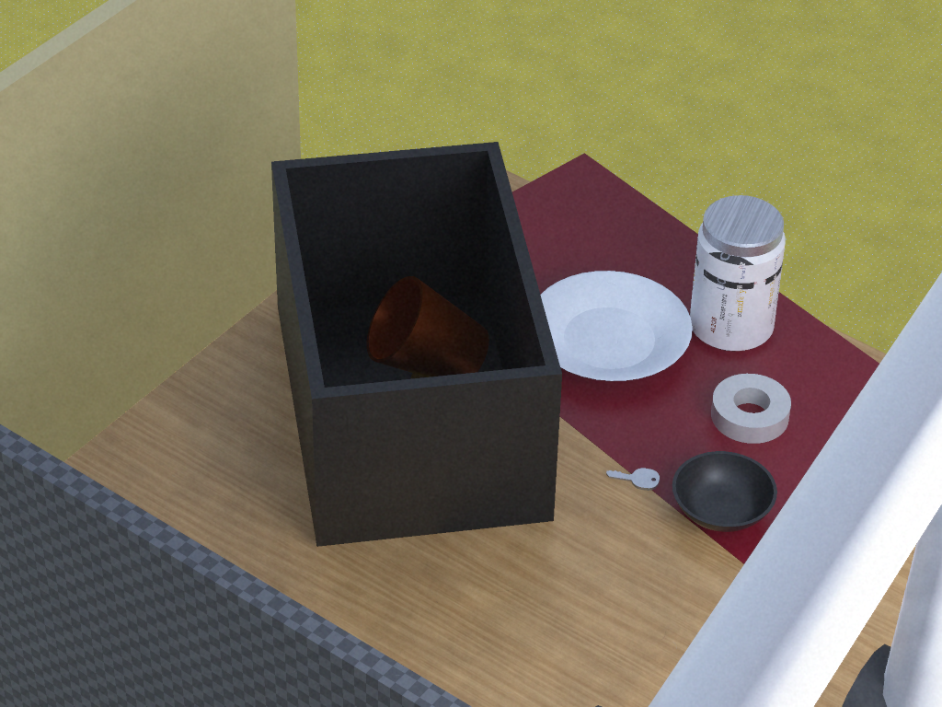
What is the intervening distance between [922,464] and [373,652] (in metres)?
0.441

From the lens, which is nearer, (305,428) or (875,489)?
(875,489)

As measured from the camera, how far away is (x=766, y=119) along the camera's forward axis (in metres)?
3.974

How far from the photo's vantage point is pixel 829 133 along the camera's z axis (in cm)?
395.2

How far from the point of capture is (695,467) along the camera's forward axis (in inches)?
85.92

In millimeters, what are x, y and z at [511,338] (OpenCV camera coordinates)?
(35, -13, 2224)

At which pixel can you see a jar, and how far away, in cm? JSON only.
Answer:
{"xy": [737, 272], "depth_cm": 224.9}

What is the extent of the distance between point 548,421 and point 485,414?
0.178ft

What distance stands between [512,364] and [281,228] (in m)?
0.232

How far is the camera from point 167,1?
7.890 ft

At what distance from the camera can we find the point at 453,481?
2110mm

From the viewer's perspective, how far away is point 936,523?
1.676 m

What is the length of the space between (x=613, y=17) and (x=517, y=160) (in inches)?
15.93

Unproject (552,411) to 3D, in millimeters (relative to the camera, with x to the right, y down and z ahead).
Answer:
(66, 46, 2073)

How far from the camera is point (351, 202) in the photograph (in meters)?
2.268

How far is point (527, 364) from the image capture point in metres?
2.145

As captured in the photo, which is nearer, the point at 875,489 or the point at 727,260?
the point at 875,489

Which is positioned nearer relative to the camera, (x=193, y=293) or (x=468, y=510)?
(x=468, y=510)
